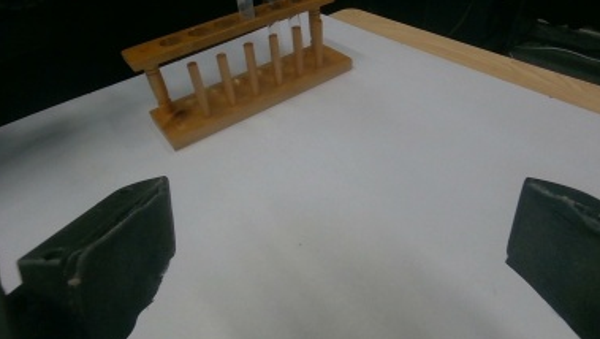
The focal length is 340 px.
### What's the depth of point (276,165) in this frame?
I'd estimate 12.6 inches.

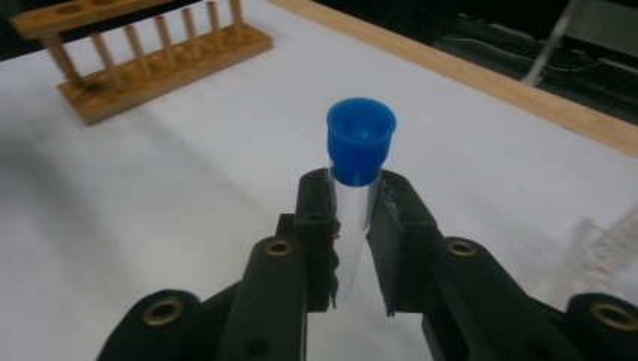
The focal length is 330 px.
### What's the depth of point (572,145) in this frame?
I'd estimate 12.7 inches.

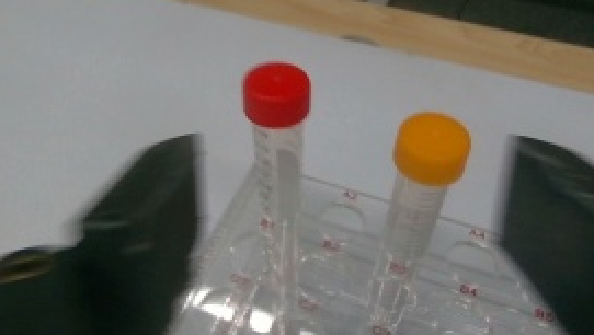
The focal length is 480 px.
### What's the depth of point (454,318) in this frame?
I'd estimate 6.3 inches.

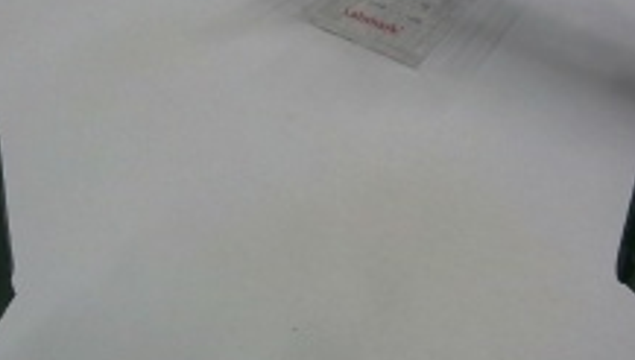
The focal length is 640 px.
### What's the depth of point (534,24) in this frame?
I'd estimate 18.7 inches.

